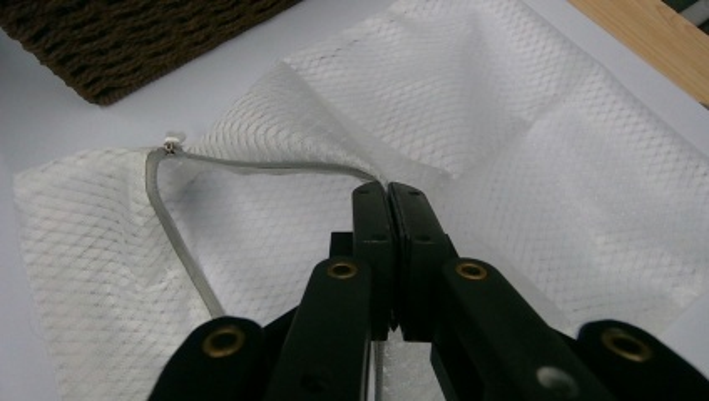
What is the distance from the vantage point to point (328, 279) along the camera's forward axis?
0.070 metres

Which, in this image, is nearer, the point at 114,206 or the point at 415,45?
the point at 114,206

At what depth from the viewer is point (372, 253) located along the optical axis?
8.2cm

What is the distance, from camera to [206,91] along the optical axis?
252 millimetres

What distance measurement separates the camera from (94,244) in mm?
197

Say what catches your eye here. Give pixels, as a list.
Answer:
- mesh bag (500, 126)

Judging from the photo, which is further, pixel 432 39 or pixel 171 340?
pixel 432 39

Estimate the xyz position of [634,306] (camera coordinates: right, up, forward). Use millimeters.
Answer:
(162, -61, 207)

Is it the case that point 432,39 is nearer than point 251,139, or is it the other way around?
point 251,139

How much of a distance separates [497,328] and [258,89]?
0.225m

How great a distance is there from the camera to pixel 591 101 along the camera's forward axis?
252mm

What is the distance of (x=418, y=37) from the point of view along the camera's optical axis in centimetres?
27.1

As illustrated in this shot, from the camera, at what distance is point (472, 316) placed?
60mm

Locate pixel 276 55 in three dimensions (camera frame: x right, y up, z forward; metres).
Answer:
(-0.056, 0.105, 0.264)

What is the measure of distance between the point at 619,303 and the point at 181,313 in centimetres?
25.1

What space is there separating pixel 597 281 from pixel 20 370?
0.323 m

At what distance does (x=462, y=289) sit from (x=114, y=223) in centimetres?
20.3

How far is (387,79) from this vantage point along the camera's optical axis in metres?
0.258
